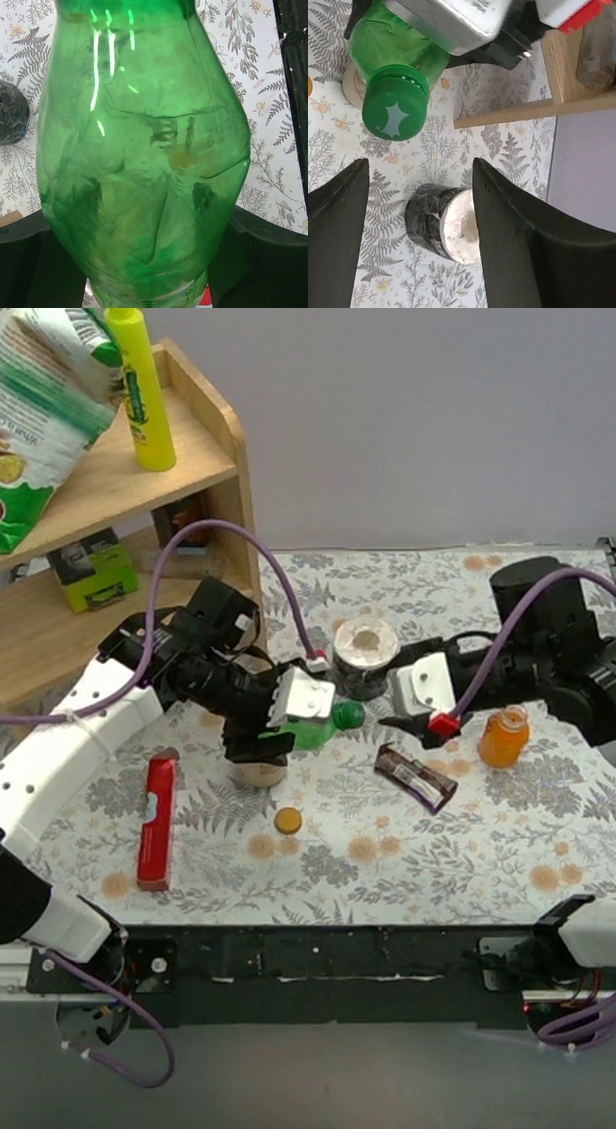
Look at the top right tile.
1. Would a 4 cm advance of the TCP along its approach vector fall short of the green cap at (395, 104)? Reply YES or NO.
NO
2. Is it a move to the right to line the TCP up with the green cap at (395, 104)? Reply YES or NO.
NO
